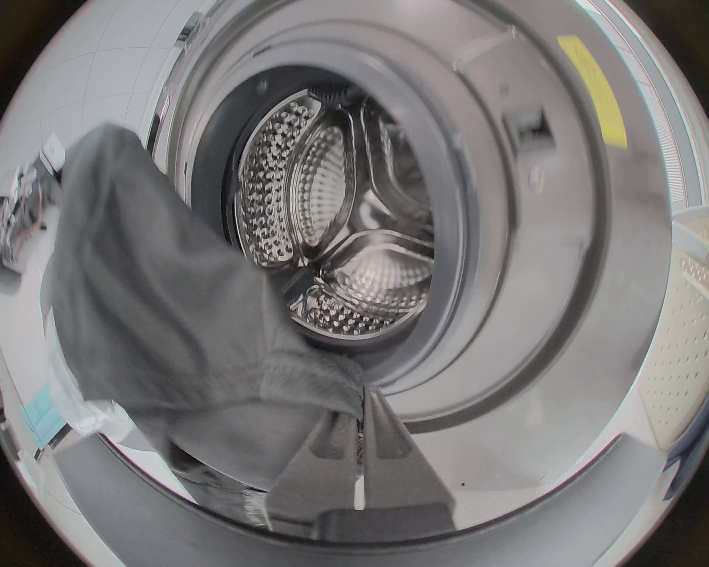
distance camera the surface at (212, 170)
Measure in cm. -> 18.0 cm.
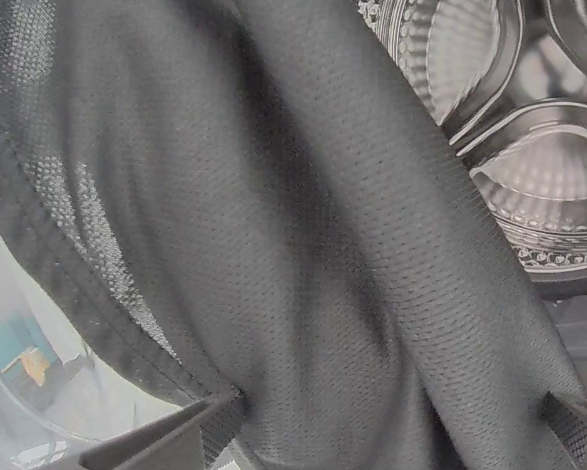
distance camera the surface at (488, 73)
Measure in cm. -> 34.1 cm.
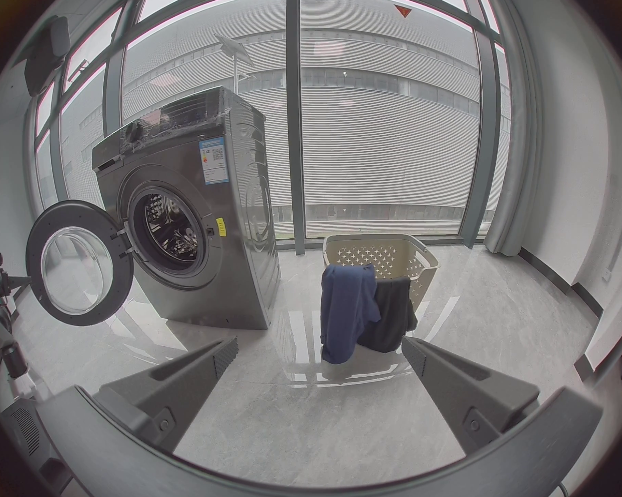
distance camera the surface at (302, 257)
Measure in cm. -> 123.9 cm.
